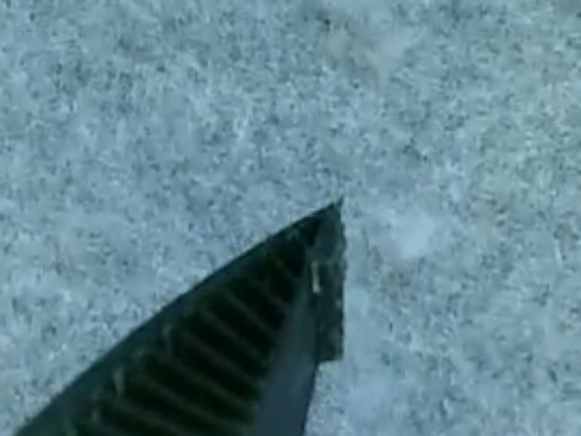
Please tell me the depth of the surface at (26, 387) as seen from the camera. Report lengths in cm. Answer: 20.3 centimetres
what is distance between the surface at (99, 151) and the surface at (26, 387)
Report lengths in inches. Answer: 1.9 inches
